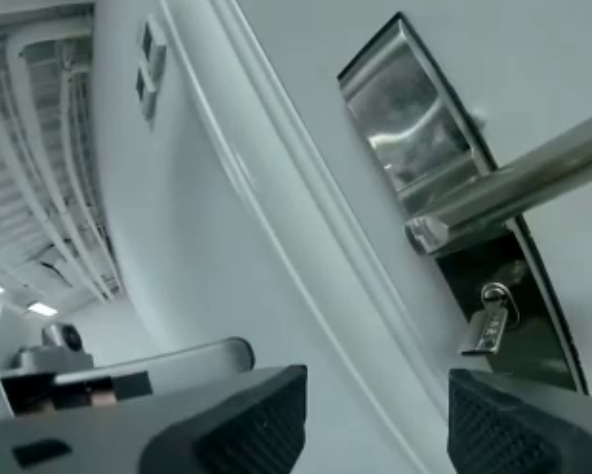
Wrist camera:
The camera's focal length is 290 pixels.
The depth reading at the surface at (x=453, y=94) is 14.0 centimeters.
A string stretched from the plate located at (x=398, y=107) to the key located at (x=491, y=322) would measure 14.9 centimeters.
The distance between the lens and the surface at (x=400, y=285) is 23.0 centimeters.
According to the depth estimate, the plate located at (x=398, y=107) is 16.6 centimeters from the camera.
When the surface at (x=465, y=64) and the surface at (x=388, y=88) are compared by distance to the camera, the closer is the surface at (x=465, y=64).
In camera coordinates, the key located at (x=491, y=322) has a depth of 14.6 centimeters.
